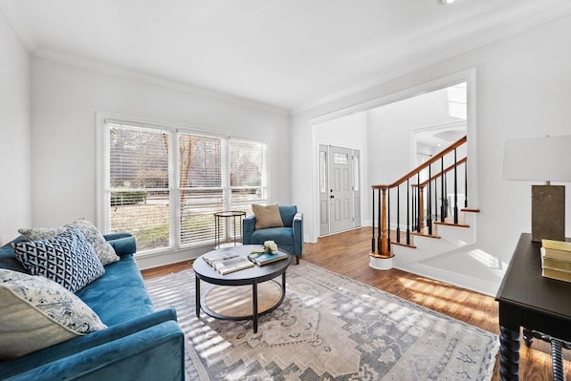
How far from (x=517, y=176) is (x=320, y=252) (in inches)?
116

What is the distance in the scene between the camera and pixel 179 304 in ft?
7.64

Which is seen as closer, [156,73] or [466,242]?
[466,242]

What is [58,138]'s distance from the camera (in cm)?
277

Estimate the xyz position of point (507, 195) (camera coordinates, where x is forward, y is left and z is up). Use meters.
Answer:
(2.32, -2.21, -0.05)

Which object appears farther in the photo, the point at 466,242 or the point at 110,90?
the point at 110,90

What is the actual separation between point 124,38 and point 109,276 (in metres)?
2.34

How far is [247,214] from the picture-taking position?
173 inches

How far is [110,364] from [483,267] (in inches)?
124

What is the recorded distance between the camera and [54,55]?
2725 millimetres

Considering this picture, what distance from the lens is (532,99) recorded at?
2.17 meters

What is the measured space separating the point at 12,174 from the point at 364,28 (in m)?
3.48

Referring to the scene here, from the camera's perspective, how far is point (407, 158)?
5446 mm

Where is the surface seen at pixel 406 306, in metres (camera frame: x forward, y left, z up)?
(2.18, -1.12, -1.08)

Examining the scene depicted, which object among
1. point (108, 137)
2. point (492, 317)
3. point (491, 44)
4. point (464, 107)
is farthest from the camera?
point (464, 107)

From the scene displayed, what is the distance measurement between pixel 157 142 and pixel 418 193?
12.8 ft

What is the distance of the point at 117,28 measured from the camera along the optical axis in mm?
2337

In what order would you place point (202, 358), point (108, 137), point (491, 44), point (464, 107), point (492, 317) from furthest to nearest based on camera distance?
point (464, 107)
point (108, 137)
point (491, 44)
point (492, 317)
point (202, 358)

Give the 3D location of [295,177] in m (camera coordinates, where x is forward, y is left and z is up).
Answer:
(4.89, -0.21, 0.28)

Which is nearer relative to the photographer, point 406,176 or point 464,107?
point 406,176

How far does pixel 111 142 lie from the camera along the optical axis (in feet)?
10.2

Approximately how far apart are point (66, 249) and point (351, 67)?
134 inches

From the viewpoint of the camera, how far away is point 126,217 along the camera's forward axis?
3213 millimetres
